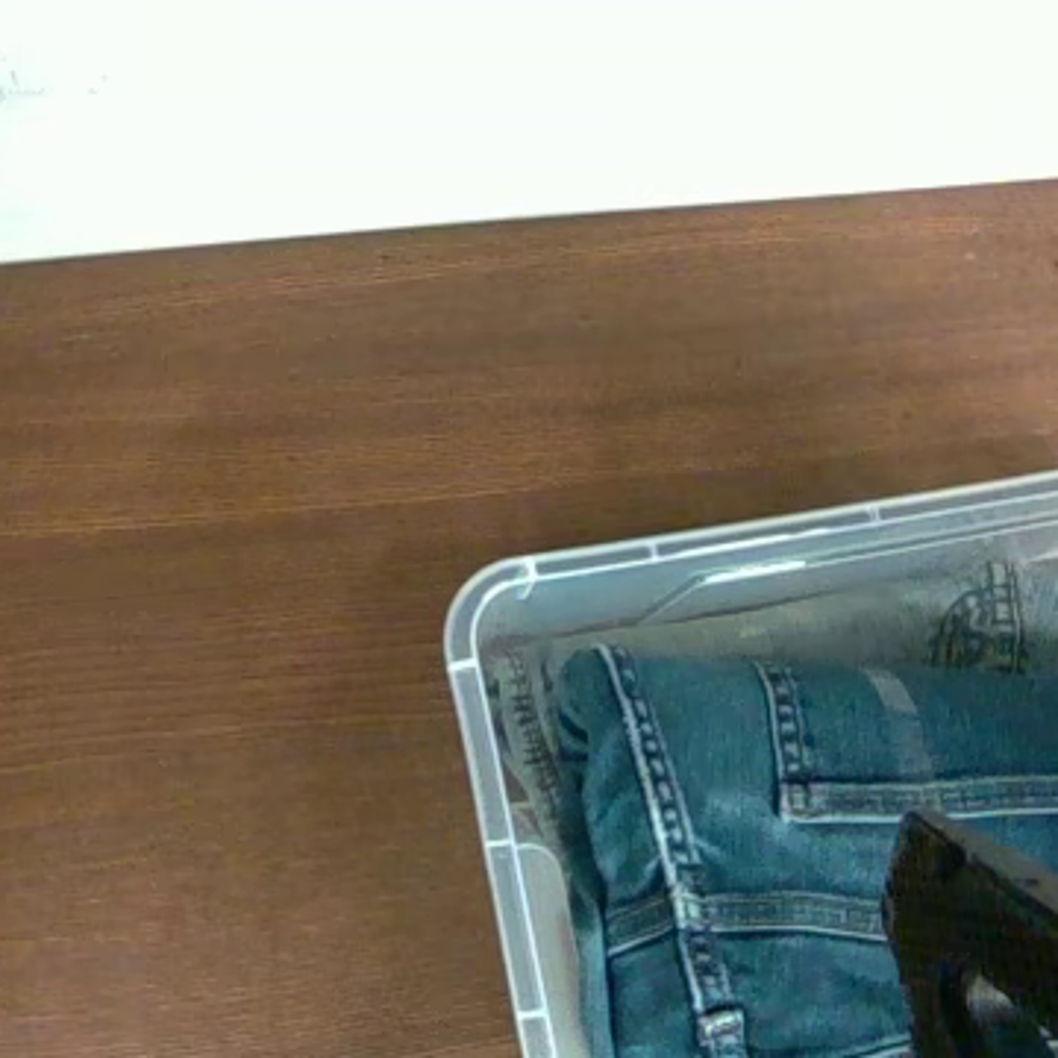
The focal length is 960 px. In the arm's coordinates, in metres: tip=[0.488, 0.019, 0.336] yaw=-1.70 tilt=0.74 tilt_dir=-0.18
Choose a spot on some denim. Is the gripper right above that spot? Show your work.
Denim: pixel (745, 765)
Spot straight below the gripper: (394, 821)
Offset right in the image ≈ 0.121 m
Offset up in the image ≈ 0.021 m
Image right, in the arm's axes = (cos(yaw), sin(yaw)) = (cos(-1.70), sin(-1.70)) = (-0.129, -0.992)
Image up, in the arm's axes = (-sin(yaw), cos(yaw)) = (0.992, -0.129)
Move = offset right × image right + offset up × image up = 0.121 × (-0.129, -0.992) + 0.021 × (0.992, -0.129) = (0.005, -0.123) m
Target = tip + move = (0.488, 0.019) + (0.005, -0.123) = (0.493, -0.104) m
Length of the move = √(0.005² + (-0.123)²) = 0.123 m
Lined up (within 0.02 m)? 0.123 ≥ 0.02, so no
